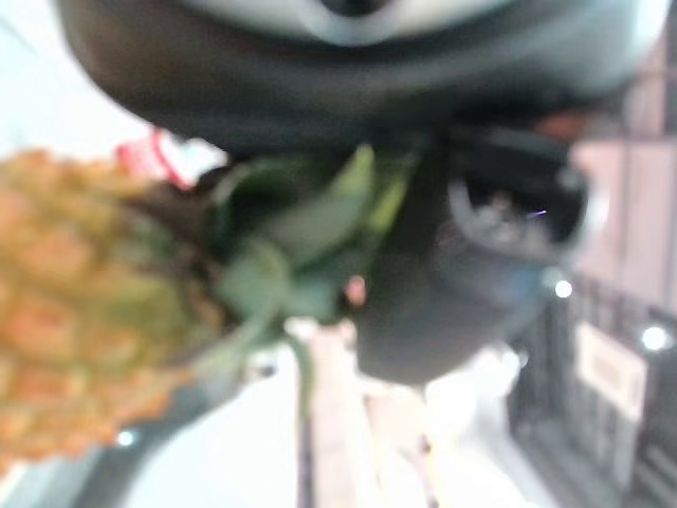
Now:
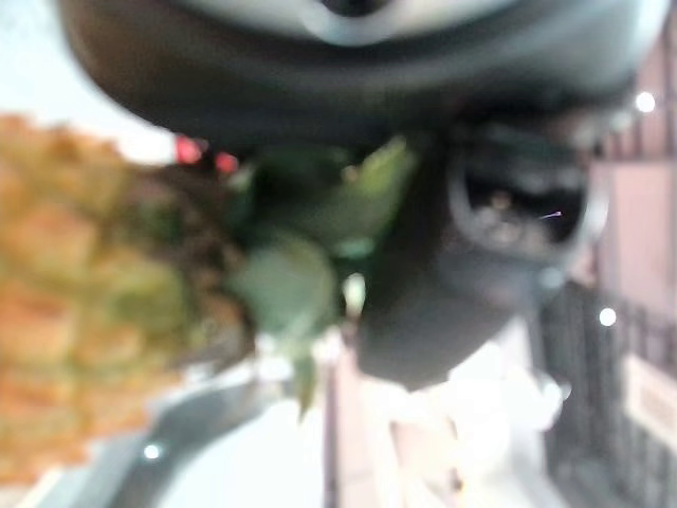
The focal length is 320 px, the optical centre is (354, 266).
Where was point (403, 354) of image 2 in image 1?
on the gripper
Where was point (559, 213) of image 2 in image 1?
on the gripper
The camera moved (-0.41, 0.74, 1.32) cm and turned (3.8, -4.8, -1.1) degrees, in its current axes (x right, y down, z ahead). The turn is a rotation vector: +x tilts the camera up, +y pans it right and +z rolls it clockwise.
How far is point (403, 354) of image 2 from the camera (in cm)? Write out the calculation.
Same point in image 1: it moves with the camera, so can't triangulate
Depth ≈ 8.2 cm
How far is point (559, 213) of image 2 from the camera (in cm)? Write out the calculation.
Same point in image 1: it moves with the camera, so can't triangulate
Depth ≈ 4.5 cm
